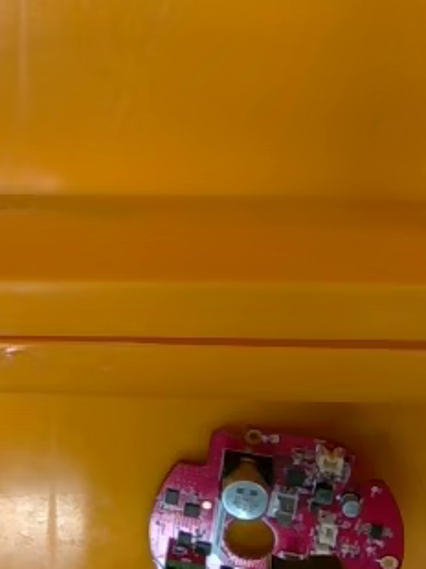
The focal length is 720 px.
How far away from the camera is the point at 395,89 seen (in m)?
0.231

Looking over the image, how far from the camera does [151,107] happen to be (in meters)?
0.223

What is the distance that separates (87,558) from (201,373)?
0.134m

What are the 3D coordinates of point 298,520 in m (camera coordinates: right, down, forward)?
(0.030, 0.084, 0.268)

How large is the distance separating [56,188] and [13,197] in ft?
0.046

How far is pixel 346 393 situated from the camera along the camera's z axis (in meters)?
0.192

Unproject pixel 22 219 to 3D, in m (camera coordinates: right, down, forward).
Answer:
(-0.057, -0.020, 0.213)

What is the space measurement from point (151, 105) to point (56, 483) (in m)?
0.143

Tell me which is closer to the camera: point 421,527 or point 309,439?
point 309,439

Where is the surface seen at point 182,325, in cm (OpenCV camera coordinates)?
(-0.8, 1.0, 18.1)

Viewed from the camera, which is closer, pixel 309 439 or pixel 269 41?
pixel 269 41

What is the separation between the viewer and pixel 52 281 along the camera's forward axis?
0.174 metres

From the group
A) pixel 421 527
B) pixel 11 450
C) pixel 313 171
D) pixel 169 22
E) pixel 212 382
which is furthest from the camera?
pixel 421 527

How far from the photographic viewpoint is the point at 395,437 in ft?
0.907

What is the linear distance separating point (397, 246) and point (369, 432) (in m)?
0.091

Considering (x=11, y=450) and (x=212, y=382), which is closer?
(x=212, y=382)

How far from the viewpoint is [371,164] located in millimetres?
238

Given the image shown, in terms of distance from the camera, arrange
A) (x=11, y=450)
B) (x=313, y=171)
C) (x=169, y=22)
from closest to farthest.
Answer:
1. (x=169, y=22)
2. (x=313, y=171)
3. (x=11, y=450)

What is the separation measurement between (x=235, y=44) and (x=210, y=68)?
1.0cm

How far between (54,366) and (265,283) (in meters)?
0.056

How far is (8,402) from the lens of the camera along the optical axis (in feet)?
0.831

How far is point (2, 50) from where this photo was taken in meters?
0.211

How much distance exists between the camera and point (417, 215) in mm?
235
